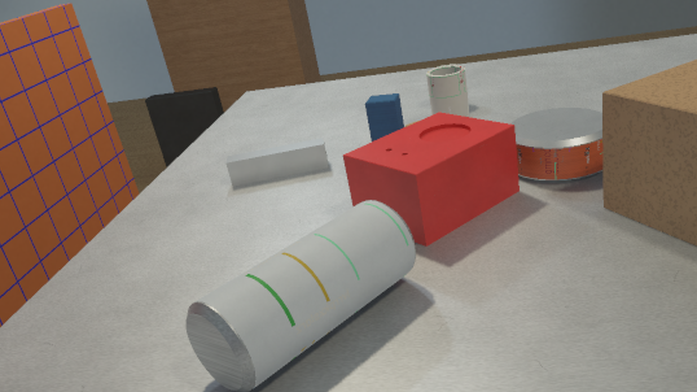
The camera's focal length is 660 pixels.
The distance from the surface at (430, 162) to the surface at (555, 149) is 4.3 in.
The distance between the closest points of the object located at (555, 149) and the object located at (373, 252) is 6.0 in.
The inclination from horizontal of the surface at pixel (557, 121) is 0 degrees.
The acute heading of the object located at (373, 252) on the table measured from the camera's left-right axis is 45 degrees.
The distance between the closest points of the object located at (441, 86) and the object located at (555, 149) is 3.7 in.
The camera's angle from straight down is 67 degrees.
